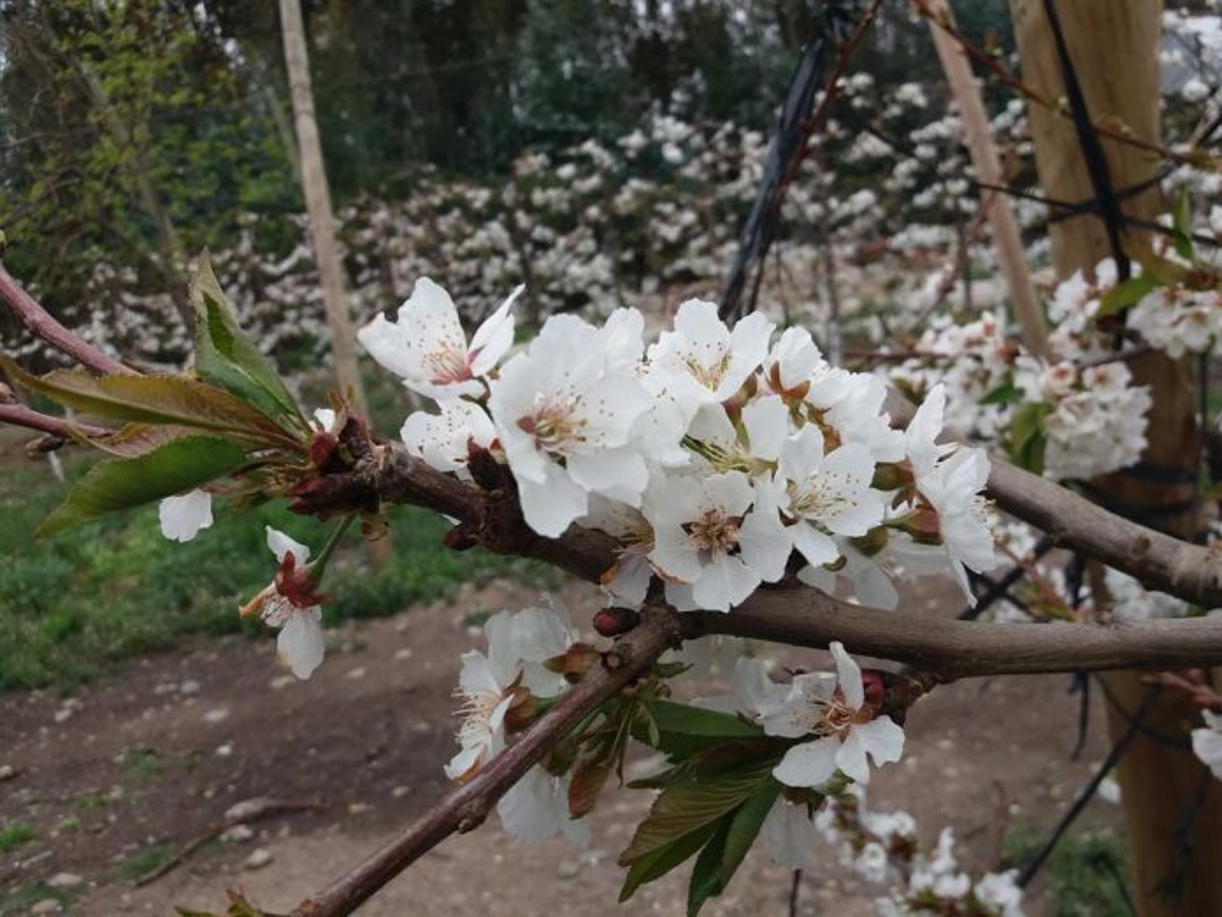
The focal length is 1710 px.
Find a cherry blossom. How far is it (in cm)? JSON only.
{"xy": [567, 426], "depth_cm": 28.4}
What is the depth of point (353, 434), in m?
0.285
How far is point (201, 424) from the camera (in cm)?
28.3
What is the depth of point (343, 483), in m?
0.282
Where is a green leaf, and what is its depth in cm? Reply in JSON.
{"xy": [144, 480], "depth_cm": 27.7}
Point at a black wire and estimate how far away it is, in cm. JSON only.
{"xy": [1089, 789], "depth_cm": 67.2}
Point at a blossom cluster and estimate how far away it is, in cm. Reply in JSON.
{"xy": [690, 448], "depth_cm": 30.9}
